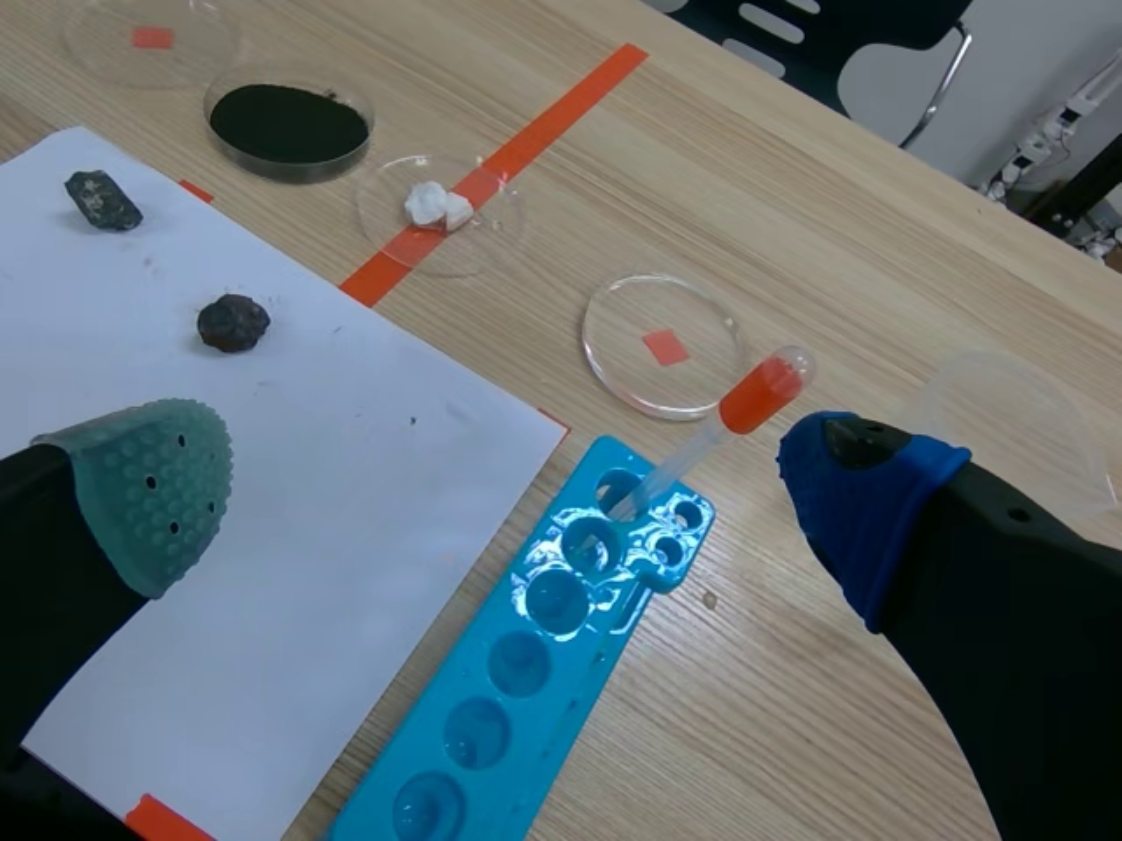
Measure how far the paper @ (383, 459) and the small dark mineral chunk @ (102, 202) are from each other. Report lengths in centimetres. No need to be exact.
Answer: 18cm.
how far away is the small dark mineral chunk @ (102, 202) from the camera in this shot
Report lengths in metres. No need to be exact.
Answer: 0.31m.
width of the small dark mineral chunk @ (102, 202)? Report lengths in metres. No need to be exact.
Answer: 0.02m.
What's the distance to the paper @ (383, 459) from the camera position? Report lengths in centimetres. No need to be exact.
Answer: 30cm.
